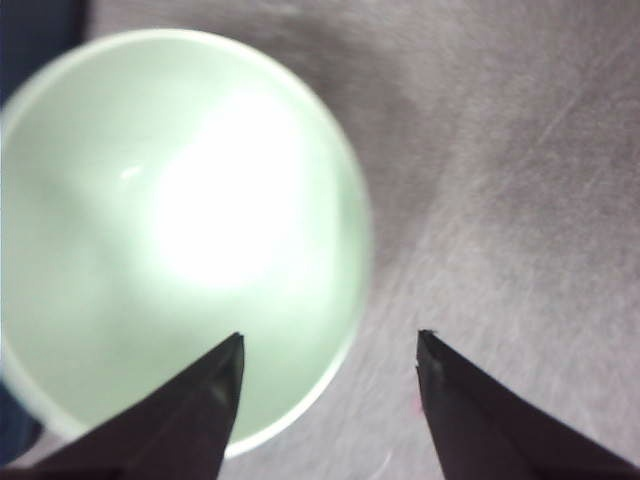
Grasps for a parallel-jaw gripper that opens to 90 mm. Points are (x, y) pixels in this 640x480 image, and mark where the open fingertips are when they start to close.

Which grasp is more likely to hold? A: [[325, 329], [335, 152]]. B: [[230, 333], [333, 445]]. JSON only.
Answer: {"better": "B", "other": "finger_hits_object"}

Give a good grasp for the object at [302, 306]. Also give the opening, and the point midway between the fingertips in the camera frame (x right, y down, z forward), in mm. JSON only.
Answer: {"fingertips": [[265, 334], [340, 409]], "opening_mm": 41, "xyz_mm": [-10, 52, 175]}

